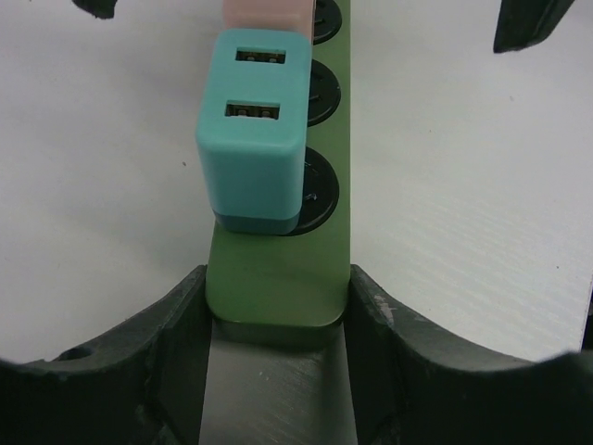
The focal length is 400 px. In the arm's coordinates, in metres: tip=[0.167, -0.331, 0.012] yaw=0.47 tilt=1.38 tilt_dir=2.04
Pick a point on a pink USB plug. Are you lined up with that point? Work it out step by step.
Pink USB plug: at (277, 20)
Going straight down, the gripper lands at: (280, 273)
Gap right in the image ≈ 0.001 m
Gap up in the image ≈ 0.046 m
Image right, in the arm's axes = (cos(yaw), sin(yaw)) = (cos(0.47), sin(0.47)) = (0.892, 0.453)
Image up, in the arm's axes = (-sin(yaw), cos(yaw)) = (-0.453, 0.892)
Move = gap right × image right + gap up × image up = 0.001 × (0.892, 0.453) + 0.046 × (-0.453, 0.892) = (-0.020, 0.041) m
New position = tip + move = (0.167, -0.331) + (-0.020, 0.041) = (0.147, -0.290) m
Length of the move = √((-0.020)² + 0.041²) = 0.046 m
Lined up (within 0.02 m)? 0.046 ≥ 0.02, so no
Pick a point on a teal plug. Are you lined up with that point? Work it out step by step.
Teal plug: at (255, 97)
Going straight down, the gripper lands at: (280, 273)
Gap right in the image ≈ -0.004 m
Gap up in the image ≈ 0.017 m
Image right, in the arm's axes = (cos(yaw), sin(yaw)) = (cos(0.47), sin(0.47)) = (0.892, 0.453)
Image up, in the arm's axes = (-sin(yaw), cos(yaw)) = (-0.453, 0.892)
Move = gap right × image right + gap up × image up = -0.004 × (0.892, 0.453) + 0.017 × (-0.453, 0.892) = (-0.011, 0.013) m
New position = tip + move = (0.167, -0.331) + (-0.011, 0.013) = (0.156, -0.318) m
Length of the move = √((-0.011)² + 0.013²) = 0.017 m
Lined up (within 0.02 m)? 0.017 < 0.02, so yes
